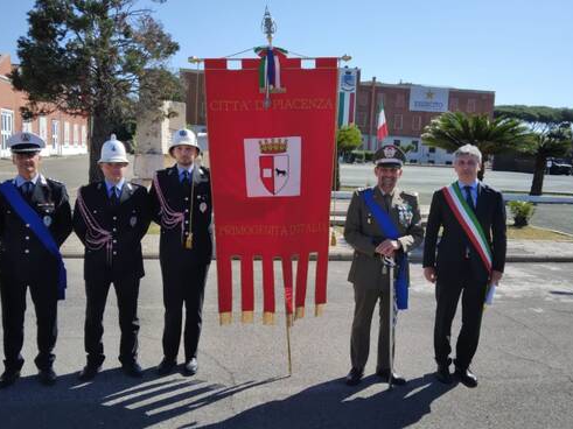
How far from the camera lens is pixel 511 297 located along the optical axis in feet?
25.5

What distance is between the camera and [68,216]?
4.53 metres

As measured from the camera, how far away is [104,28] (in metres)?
11.1

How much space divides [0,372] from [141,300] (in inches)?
98.8

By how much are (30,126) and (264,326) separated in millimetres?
44921

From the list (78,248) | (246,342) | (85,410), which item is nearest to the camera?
(85,410)

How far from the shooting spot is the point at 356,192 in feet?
15.2

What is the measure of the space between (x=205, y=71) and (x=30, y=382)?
275 centimetres

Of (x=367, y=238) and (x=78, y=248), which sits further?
(x=78, y=248)

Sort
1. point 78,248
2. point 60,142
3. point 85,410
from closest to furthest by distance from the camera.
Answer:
1. point 85,410
2. point 78,248
3. point 60,142

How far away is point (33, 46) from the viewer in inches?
432

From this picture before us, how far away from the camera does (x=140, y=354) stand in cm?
515

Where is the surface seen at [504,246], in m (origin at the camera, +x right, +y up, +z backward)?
(1.74, -0.26, -4.60)

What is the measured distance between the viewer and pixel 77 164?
124ft

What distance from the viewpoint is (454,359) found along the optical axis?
4847 mm

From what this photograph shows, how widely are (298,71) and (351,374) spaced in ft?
8.00

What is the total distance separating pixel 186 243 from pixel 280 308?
2.64 m

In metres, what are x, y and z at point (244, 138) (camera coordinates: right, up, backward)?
(-0.33, 0.60, -4.49)

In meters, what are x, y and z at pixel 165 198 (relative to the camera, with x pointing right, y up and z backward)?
(-0.96, 0.13, -4.57)

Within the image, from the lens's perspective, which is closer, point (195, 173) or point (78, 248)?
point (195, 173)

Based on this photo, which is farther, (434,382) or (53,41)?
(53,41)

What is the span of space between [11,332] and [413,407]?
10.0 ft

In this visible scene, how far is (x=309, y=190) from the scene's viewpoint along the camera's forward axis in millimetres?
4587
